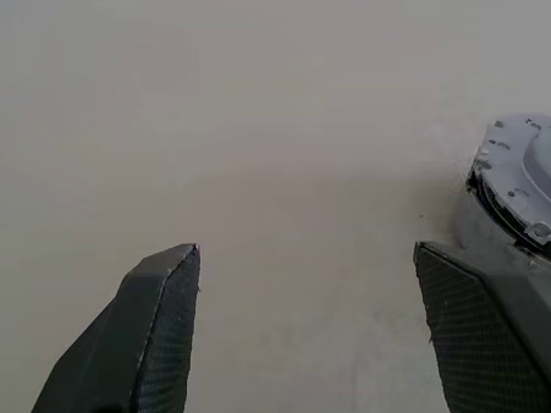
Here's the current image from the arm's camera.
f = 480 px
How far do you reckon the spot at pixel (528, 389) is from the spot at pixel (424, 263) in millimeters?
=> Approx. 40 mm
Checking: how far is the spot at pixel (424, 263) from my camera right now in millimeters?
=> Approx. 101 mm
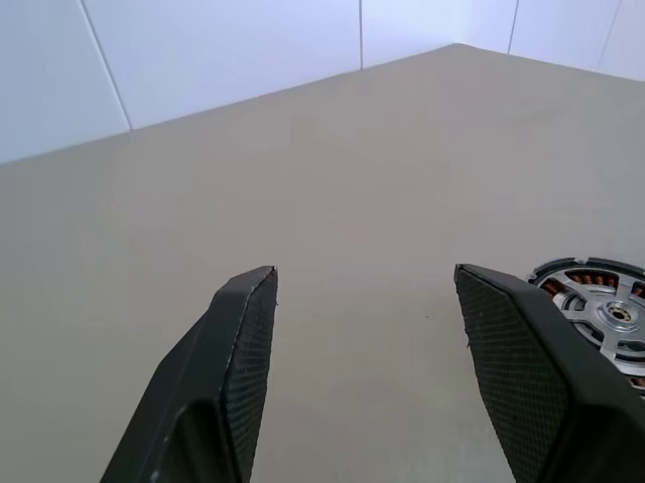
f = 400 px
How far do you reckon the housing at (596, 303) is from the spot at pixel (370, 198) in millimeters?
=> Approx. 169 mm
Checking: how far is the housing at (596, 303) from my camera right now in millimeters?
=> Approx. 197 mm
